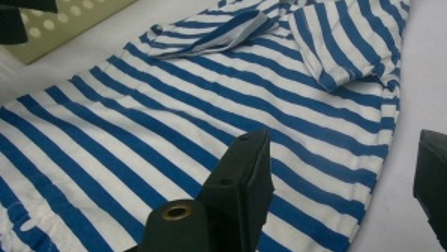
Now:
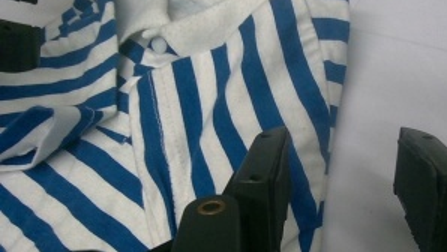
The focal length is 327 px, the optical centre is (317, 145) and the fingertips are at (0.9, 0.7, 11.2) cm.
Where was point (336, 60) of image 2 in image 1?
[405, 2]
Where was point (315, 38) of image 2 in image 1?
out of view
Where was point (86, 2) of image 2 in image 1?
out of view
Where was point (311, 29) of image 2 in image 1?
out of view
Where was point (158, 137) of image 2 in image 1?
[308, 33]
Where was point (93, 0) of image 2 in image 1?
out of view
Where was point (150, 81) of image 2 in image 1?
[302, 12]
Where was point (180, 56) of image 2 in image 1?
[318, 2]
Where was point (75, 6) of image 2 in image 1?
out of view
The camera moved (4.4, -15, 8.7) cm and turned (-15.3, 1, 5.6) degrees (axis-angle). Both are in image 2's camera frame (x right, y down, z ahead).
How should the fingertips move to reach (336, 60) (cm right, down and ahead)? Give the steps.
Same point in image 1: (405, 2)
Lens distortion: small
Without the rotation = (405, 2) rotated by (15.3, -1, -5.6) degrees = (393, -128)
Disparity in y = -128 - 60 = -188 px
Pixels from centre = -128 - 145 = -273 px
Depth = (focal length * move down - pixels from centre * move ahead) / disparity = (327 * (-15) - (-273) * 8.7) / (-188) = (-4905 - (-2375.1)) / (-188) = -2529.9 / (-188) = 13.5 cm
Right of the camera = (x - centre x) * depth / focal length = (336 - 317) * 13.5 / 327 = 0.8 cm
Down from the camera = (y - centre y) * depth / focal length = (60 - 145) * 13.5 / 327 = -3.5 cm
Offset = (right, down, depth) - fingertips = (0.8, -3.5, 13.5) - (0.9, 0.7, 11.2) = (-0.1, -4.2, 2.3) cm
Between the fingers? no
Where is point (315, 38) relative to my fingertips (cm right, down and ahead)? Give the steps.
Same point in image 1: out of view, so can't triangulate
Depth by eye ≈ 13.4 cm
Right of the camera = (x - centre x) * depth / focal length = (315 - 317) * 13.4 / 327 = -0.1 cm
Down from the camera = (y - centre y) * depth / focal length = (38 - 145) * 13.4 / 327 = -4.4 cm
Offset = (right, down, depth) - fingertips = (-0.1, -4.4, 13.4) - (0.9, 0.7, 11.2) = (-1.0, -5.1, 2.2) cm
Between the fingers? no
